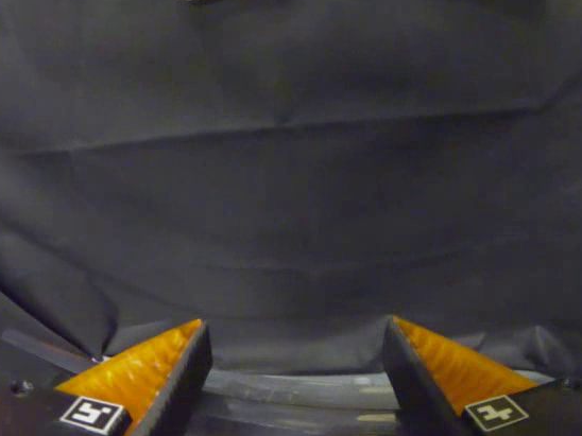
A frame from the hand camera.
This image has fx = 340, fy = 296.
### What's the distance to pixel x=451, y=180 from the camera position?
around 387 millimeters

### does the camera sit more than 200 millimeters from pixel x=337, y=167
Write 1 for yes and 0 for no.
1

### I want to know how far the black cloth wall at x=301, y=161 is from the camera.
around 385 millimeters

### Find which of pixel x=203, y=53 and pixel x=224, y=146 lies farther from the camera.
pixel x=224, y=146

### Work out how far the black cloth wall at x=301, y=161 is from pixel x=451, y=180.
around 188 millimeters

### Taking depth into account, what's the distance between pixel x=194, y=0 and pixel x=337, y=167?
around 259 millimeters

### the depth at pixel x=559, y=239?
around 456 millimeters

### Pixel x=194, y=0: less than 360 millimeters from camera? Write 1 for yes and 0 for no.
1

